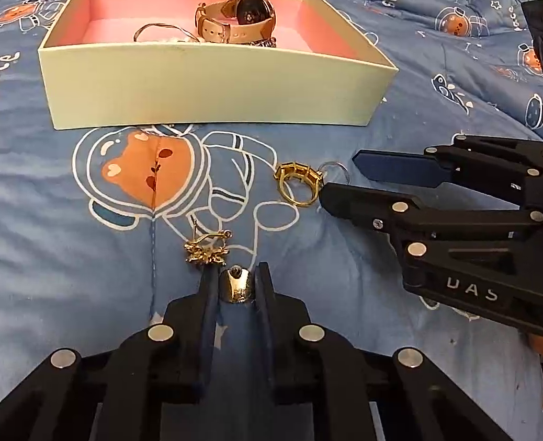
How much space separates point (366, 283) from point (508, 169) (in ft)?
0.307

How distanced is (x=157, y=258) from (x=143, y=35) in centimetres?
18.5

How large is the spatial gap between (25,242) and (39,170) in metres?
0.039

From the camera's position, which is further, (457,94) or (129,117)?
(457,94)

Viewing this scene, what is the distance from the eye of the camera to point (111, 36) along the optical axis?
0.192 meters

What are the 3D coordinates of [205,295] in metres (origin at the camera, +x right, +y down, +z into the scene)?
(-0.021, 0.024, 0.100)

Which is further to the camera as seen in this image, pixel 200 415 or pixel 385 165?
pixel 385 165

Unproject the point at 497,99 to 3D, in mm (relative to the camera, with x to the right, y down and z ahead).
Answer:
(304, -148, 323)

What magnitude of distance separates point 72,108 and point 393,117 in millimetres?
216

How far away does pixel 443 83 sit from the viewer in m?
0.305

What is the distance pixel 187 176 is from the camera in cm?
14.5

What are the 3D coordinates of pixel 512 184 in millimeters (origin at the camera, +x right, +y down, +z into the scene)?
(125, -14, 130)

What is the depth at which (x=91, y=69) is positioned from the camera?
11.5 cm

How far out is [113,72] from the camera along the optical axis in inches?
4.79

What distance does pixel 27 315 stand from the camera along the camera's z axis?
0.277ft

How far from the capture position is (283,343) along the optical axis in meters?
0.082

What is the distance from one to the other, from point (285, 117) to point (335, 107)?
3.2 centimetres

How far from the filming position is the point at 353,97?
18.3 centimetres

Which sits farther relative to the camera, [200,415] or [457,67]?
[457,67]

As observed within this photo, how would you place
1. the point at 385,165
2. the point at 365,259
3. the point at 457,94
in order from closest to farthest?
the point at 365,259, the point at 385,165, the point at 457,94

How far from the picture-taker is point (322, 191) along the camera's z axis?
15.5 cm

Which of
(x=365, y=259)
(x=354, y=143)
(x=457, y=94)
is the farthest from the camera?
(x=457, y=94)

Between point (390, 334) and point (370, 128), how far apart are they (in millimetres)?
140
